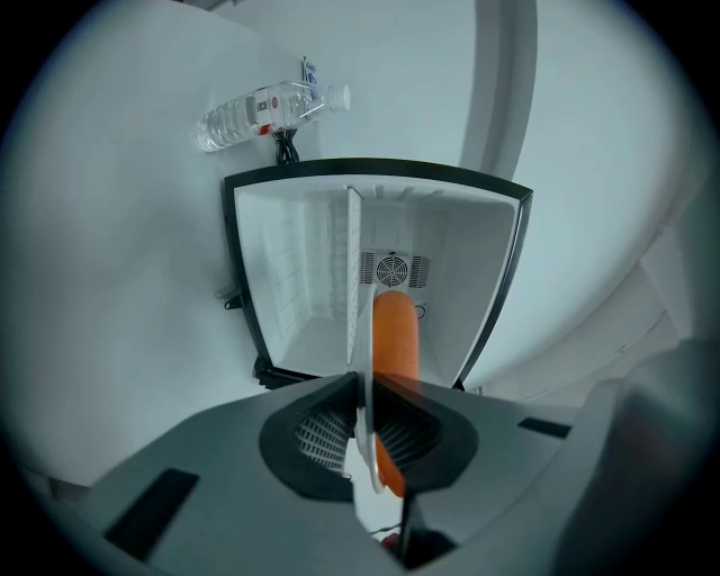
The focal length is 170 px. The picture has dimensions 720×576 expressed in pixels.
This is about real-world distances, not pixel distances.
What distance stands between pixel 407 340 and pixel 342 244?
36.8 cm

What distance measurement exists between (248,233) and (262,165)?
0.190m

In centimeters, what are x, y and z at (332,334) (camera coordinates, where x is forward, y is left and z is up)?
(47.0, 8.2, -13.2)

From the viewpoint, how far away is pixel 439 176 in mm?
178

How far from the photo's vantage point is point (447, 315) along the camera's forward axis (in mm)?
376

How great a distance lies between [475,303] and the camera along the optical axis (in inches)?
10.74

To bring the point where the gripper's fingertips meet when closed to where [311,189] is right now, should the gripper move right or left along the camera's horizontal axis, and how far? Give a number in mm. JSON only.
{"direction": "left", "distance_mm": 88}

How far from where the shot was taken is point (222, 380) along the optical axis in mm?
252

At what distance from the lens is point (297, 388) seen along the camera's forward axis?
0.082 meters

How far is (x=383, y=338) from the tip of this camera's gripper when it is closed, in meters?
0.024

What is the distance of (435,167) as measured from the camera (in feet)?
0.570

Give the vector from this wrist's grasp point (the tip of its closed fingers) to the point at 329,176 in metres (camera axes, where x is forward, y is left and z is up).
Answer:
(0.084, 0.050, 0.199)

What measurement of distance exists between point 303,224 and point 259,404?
44.0 centimetres

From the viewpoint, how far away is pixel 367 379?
100 millimetres

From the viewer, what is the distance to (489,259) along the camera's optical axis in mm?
236

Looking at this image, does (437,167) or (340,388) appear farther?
(437,167)

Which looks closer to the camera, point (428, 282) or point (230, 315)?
point (230, 315)

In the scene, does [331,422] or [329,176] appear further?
[329,176]

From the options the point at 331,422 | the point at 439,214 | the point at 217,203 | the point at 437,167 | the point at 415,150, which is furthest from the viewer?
the point at 415,150

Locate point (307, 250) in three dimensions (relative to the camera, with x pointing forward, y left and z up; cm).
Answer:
(45.6, 15.0, 10.7)

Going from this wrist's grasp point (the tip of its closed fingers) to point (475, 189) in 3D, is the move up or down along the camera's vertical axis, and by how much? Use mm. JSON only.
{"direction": "up", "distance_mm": 182}

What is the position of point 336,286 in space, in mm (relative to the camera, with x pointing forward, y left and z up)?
(497, 72, 6)

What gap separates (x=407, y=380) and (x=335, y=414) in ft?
0.153

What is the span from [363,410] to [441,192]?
26.4cm

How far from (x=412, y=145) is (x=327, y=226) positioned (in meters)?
0.503

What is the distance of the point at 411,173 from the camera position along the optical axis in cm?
18.2

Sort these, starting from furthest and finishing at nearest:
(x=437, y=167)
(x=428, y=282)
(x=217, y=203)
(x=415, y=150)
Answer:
(x=415, y=150), (x=428, y=282), (x=217, y=203), (x=437, y=167)
